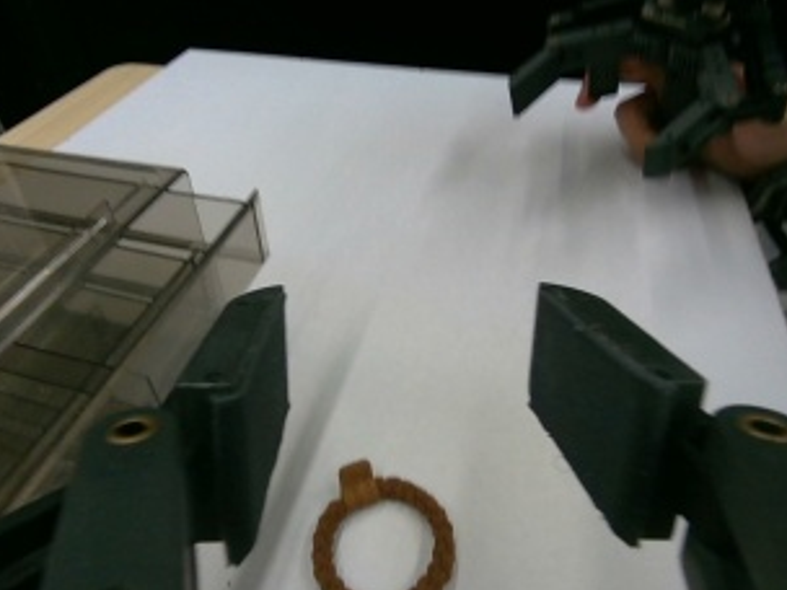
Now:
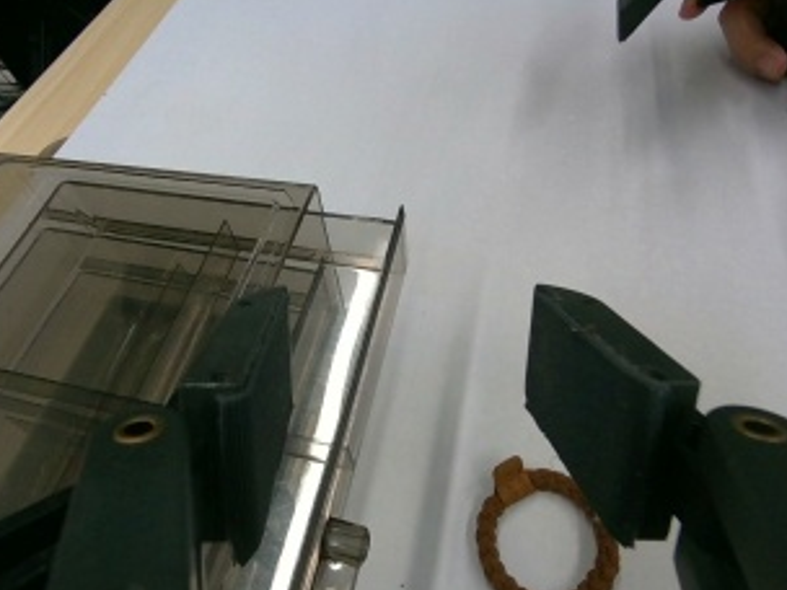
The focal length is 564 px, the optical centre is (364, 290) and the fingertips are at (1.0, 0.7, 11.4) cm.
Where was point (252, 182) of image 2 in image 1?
[132, 165]
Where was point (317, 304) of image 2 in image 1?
[188, 300]
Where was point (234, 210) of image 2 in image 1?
[110, 190]
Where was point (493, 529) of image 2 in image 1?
[332, 532]
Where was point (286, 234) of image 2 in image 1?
[137, 208]
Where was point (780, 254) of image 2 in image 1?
[654, 308]
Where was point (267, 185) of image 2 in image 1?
[141, 167]
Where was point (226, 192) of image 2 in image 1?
[105, 174]
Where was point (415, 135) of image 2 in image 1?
[337, 190]
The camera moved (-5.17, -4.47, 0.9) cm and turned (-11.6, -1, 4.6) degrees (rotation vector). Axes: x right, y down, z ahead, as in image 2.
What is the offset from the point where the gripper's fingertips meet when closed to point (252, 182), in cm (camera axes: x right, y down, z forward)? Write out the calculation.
In image 1: (132, 165)
Lens distortion: small
With the camera's turn undone = (132, 165) rotated by (11.6, 1, -4.6) degrees = (114, 60)
Disparity in x = 114 - 252 = -138 px
Pixels from centre = 114 - 364 = -250 px
Depth = (focal length · move right - pixels from centre · move ahead) / disparity = (564 · (-5.17) - (-250) · 0.9) / (-138) = (-2915.88 - (-225)) / (-138) = -2690.88 / (-138) = 19.5 cm
Right of the camera = (x - centre x) · depth / focal length = (252 - 364) · 19.5 / 564 = -3.9 cm
Down from the camera = (y - centre y) · depth / focal length = (182 - 290) · 19.5 / 564 = -3.7 cm
Offset = (right, down, depth) - fingertips = (-3.9, -3.7, 19.5) - (1.0, 0.7, 11.4) = (-4.9, -4.4, 8.1) cm
Is that point where the fingertips would close? no
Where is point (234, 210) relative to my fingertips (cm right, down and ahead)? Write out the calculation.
In image 1: (110, 190)
Lens distortion: small
With the camera's turn undone = (110, 190) rotated by (11.6, 1, -4.6) degrees = (96, 90)
Disparity in x = 96 - 234 = -138 px
Pixels from centre = 96 - 364 = -268 px
Depth = (focal length · move right - pixels from centre · move ahead) / disparity = (564 · (-5.17) - (-268) · 0.9) / (-138) = (-2915.88 - (-241.2)) / (-138) = -2674.68 / (-138) = 19.4 cm
Right of the camera = (x - centre x) · depth / focal length = (234 - 364) · 19.4 / 564 = -4.5 cm
Down from the camera = (y - centre y) · depth / focal length = (210 - 290) · 19.4 / 564 = -2.8 cm
Offset = (right, down, depth) - fingertips = (-4.5, -2.8, 19.4) - (1.0, 0.7, 11.4) = (-5.5, -3.5, 8.0) cm
Is that point where the fingertips would close? no
